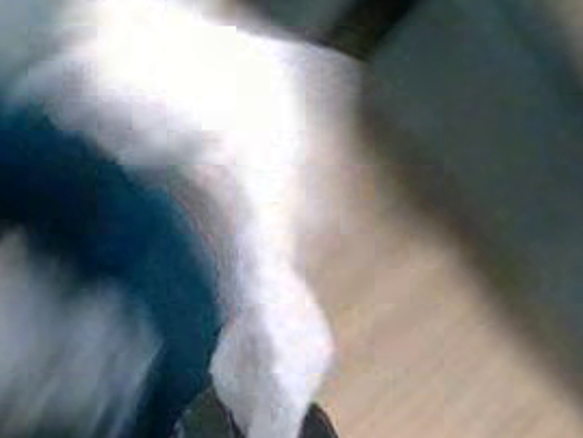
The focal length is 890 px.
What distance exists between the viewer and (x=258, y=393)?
85 mm

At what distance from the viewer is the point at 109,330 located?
498 mm

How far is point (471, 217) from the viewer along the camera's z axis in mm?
849

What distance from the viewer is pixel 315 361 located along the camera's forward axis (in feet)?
0.284

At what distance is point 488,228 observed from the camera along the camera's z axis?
2.763ft

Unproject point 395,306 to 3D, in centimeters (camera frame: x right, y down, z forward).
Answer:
(9.2, 8.1, 83.2)

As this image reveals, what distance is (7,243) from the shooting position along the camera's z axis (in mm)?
491

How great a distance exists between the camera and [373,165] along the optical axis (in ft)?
2.808

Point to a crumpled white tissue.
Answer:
(213,118)

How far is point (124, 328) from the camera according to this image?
1.640ft

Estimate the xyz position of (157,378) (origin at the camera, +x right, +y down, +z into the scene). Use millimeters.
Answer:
(-78, 91, 498)
